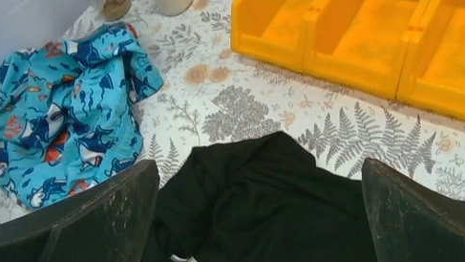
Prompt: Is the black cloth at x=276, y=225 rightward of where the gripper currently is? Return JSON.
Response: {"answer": true}

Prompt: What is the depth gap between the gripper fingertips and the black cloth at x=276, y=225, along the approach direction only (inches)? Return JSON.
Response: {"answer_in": 3}

